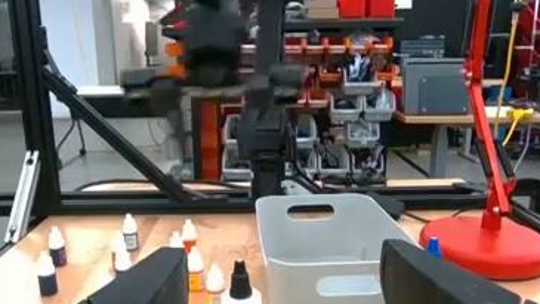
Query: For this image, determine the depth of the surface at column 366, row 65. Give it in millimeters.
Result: 2332 mm
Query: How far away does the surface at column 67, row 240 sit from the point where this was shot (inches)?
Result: 25.4 in
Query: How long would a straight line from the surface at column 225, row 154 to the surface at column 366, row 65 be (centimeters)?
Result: 86.4 cm
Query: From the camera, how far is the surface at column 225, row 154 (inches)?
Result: 102.8 in
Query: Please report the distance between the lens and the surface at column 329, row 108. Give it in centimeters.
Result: 239.3 cm
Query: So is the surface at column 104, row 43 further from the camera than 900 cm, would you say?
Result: no
